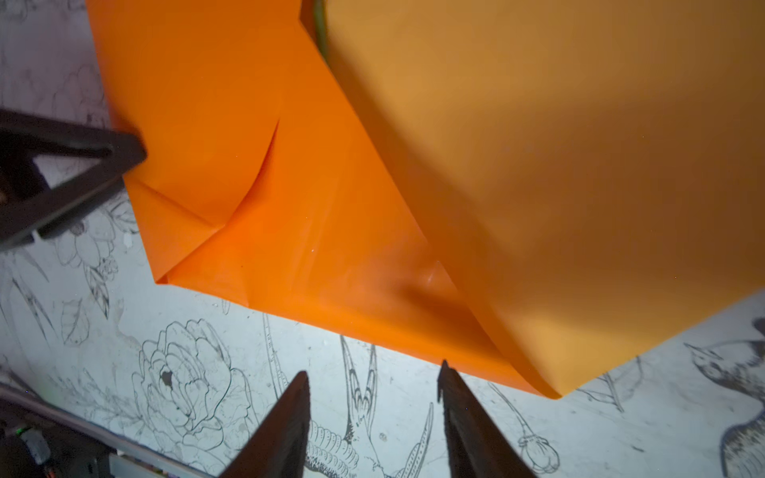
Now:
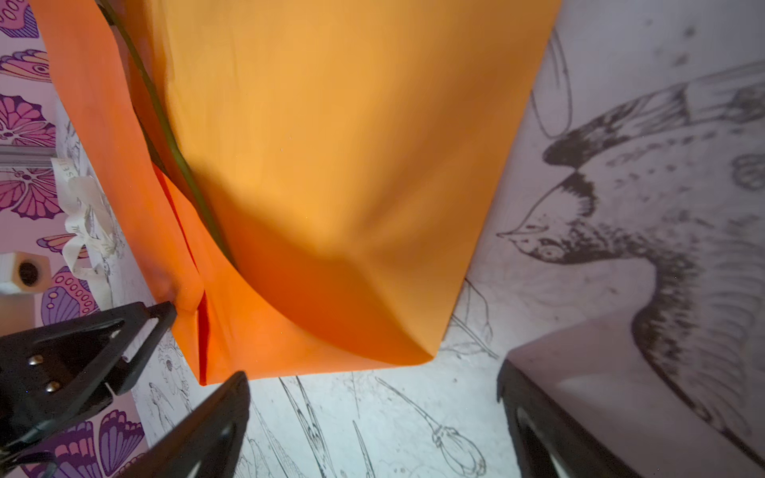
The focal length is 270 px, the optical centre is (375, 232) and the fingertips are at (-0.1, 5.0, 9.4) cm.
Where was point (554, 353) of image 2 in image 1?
[667, 425]
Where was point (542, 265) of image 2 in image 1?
[701, 376]
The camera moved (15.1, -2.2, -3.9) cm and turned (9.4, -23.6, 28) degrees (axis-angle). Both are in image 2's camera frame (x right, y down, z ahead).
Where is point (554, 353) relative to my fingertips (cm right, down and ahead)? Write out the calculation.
Match in image 1: (667, 425)
Lens distortion: small
With the camera's turn undone = (667, 425) rotated by (-9.4, 23.6, -28) degrees = (1585, 348)
Disparity in x = 1585 - 554 = 1031 px
Pixels from centre = 1585 - 375 = 1210 px
Depth = (focal length * move right - pixels from centre * move ahead) / disparity = (270 * 15.1 - 1210 * (-3.9)) / 1031 = (4077 - (-4719)) / 1031 = 8796 / 1031 = 8.5 cm
Right of the camera ~ 5.7 cm
Down from the camera ~ 3.6 cm
From the fingertips = (right, down, depth) - fingertips = (5.7, 3.6, 8.5) - (-0.1, 5.0, 9.4) = (5.8, -1.4, -0.9) cm
Between the fingers? no
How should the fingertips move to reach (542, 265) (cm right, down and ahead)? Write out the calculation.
Match in image 1: (701, 376)
Lens distortion: small
With the camera's turn undone = (701, 376) rotated by (-9.4, 23.6, -28) degrees = (1598, 181)
Disparity in x = 1598 - 542 = 1056 px
Pixels from centre = 1598 - 375 = 1223 px
Depth = (focal length * move right - pixels from centre * move ahead) / disparity = (270 * 15.1 - 1223 * (-3.9)) / 1056 = (4077 - (-4769.7)) / 1056 = 8846.7 / 1056 = 8.4 cm
Right of the camera = (x - centre x) * depth / focal length = (542 - 375) * 8.4 / 270 = 5.2 cm
Down from the camera = (y - centre y) * depth / focal length = (265 - 232) * 8.4 / 270 = 1.0 cm
From the fingertips = (right, down, depth) - fingertips = (5.2, 1.0, 8.4) - (-0.1, 5.0, 9.4) = (5.3, -4.0, -1.0) cm
Between the fingers? no
